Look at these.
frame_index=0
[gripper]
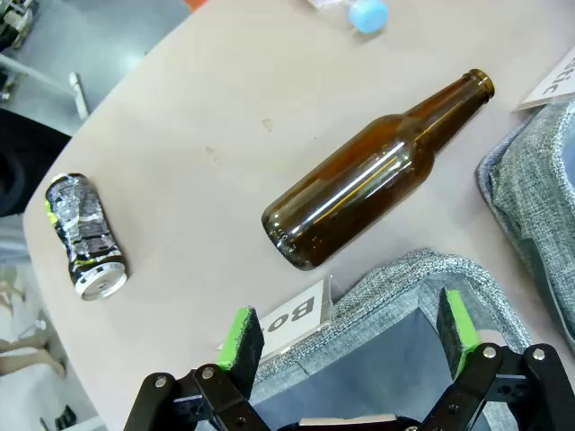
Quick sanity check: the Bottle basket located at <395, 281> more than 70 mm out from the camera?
yes
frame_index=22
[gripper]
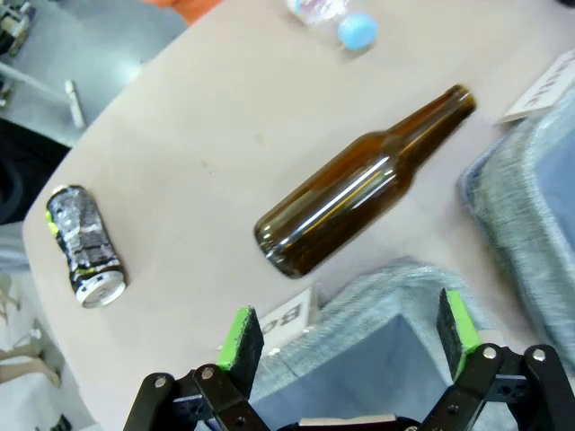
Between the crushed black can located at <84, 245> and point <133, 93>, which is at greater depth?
point <133, 93>
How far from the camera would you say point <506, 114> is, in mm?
229 mm
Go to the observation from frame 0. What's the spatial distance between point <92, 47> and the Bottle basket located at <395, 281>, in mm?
2223 mm
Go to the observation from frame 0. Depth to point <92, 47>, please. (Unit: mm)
1584 mm
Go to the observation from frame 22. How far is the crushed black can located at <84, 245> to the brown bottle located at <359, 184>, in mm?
268 mm
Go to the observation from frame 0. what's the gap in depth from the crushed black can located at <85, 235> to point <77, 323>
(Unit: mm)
47 mm
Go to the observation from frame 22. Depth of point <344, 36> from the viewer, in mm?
242 mm
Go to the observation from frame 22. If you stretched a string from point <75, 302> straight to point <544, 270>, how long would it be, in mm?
459 mm
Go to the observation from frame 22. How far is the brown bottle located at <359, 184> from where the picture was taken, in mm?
209 mm
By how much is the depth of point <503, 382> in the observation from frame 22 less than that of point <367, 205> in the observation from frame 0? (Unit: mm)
117 mm
